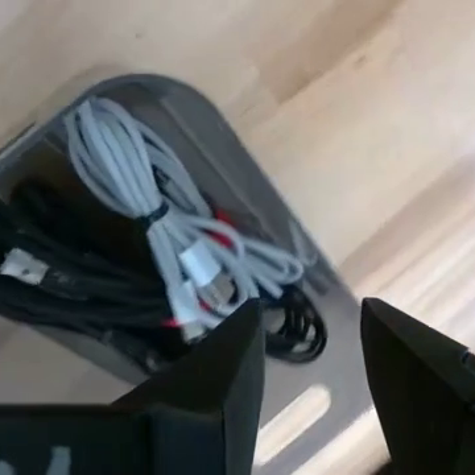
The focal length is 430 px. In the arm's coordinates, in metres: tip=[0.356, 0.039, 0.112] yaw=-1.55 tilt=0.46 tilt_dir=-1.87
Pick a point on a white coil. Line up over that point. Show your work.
White coil: pixel (161, 217)
Going straight down, the gripper lands at: (195, 165)
Offset right in the picture ≈ -0.023 m
Offset up in the picture ≈ -0.010 m
Picture right, in the arm's axes = (cos(yaw), sin(yaw)) = (cos(-1.55), sin(-1.55)) = (0.021, -1.000)
Picture up, in the arm's axes = (-sin(yaw), cos(yaw)) = (1.000, 0.021)
Move = offset right × picture right + offset up × picture up = -0.023 × (0.021, -1.000) + (-0.010) × (1.000, 0.021) = (-0.010, 0.023) m
Target = tip + move = (0.356, 0.039) + (-0.010, 0.023) = (0.346, 0.062) m
Distance to move = √((-0.010)² + 0.023²) = 0.025 m
Lined up before the move (within 0.02 m)? 0.025 ≥ 0.02, so no
